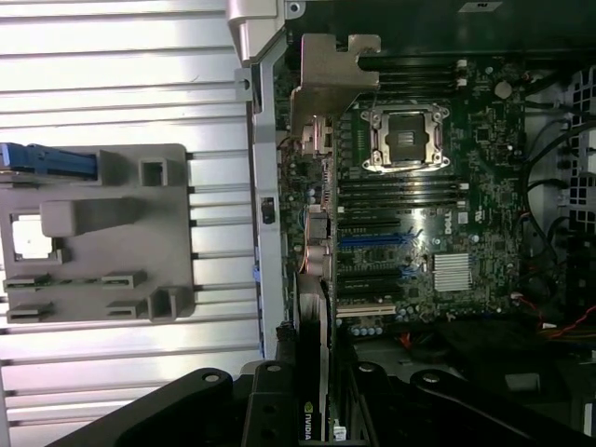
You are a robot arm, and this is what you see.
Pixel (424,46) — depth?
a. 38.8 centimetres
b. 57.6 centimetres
a.

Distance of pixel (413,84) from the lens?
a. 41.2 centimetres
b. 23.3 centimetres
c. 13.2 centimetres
a.

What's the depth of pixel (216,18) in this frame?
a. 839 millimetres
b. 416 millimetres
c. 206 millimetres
b.

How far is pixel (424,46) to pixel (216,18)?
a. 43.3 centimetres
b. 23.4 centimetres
b.

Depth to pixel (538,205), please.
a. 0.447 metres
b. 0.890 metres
a.

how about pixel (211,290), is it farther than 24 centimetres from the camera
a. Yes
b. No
a.

